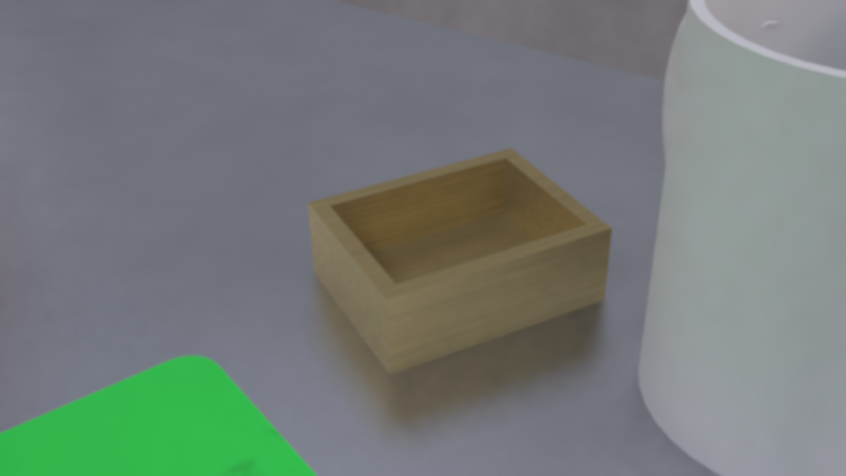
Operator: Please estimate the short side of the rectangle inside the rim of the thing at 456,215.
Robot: 4 centimetres
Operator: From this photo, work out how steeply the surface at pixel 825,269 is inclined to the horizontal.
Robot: 90°
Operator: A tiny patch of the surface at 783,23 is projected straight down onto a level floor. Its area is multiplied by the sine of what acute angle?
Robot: 0°
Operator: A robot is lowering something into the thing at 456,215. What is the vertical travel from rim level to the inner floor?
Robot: 2 centimetres
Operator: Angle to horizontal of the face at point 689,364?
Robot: 90°
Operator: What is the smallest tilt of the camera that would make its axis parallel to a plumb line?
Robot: 57°
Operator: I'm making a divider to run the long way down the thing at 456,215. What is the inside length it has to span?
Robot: 6 centimetres
